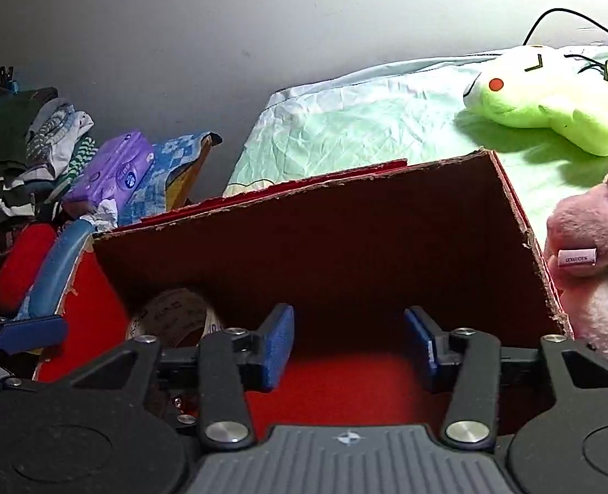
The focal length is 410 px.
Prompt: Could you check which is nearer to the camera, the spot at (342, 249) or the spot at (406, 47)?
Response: the spot at (342, 249)

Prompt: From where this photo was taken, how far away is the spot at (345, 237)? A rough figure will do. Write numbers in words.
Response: eleven inches

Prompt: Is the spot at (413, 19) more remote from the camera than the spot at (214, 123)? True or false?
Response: false

